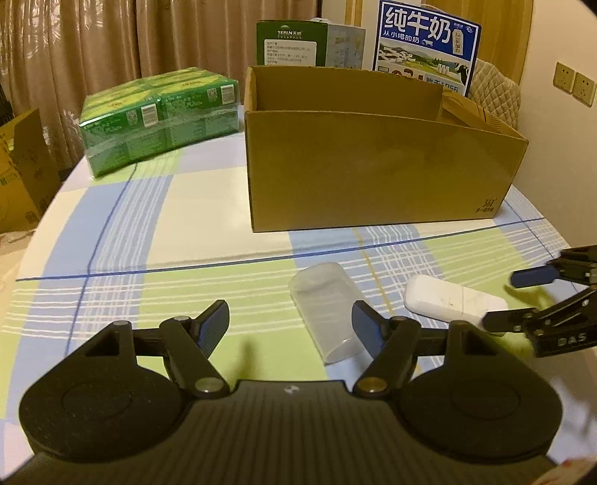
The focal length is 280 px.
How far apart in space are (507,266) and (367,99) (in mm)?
316

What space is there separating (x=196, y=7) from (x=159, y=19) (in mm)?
188

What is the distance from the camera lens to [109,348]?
0.073m

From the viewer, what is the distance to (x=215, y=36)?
1.030 meters

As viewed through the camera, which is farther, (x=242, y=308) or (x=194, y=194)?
(x=194, y=194)

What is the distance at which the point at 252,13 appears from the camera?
97.0 cm

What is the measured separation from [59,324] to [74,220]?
160 mm

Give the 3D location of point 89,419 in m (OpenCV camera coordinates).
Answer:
(-0.044, 0.040, 0.038)

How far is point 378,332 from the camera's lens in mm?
103

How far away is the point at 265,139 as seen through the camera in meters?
0.210

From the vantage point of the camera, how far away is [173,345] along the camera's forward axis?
0.078 meters

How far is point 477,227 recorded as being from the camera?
12.01 inches

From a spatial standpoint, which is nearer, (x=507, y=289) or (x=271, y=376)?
(x=271, y=376)

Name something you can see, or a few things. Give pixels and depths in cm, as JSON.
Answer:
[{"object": "table", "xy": [194, 209], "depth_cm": 30.7}, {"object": "translucent cap", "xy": [328, 310], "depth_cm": 21.5}, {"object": "cardboard box", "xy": [373, 168], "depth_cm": 24.1}]

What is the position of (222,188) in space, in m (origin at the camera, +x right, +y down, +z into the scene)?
(-0.086, -0.061, 0.338)

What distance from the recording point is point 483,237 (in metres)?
0.292

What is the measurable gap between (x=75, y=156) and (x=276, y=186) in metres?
1.636

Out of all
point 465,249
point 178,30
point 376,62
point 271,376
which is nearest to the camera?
point 271,376
